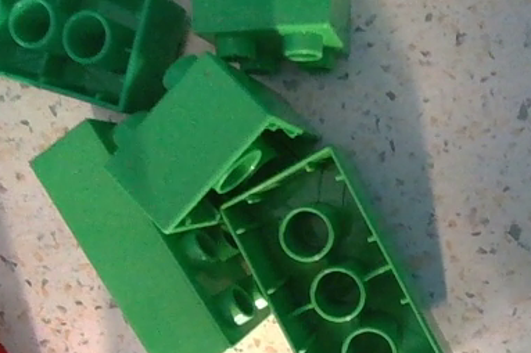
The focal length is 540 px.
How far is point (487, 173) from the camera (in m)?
0.143
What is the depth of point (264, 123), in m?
0.102
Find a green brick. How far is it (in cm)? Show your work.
Position in the image: (183, 288)
Endpoints: (80, 124), (224, 349)
Apparent size = sqrt((224 - 80)**2 + (349 - 124)**2) = 267 px
True size ~ 6.2 cm
Depth = focal length * true size / apparent size = 540 * 6.2 / 267 = 12.5 cm
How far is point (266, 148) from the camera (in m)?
0.127
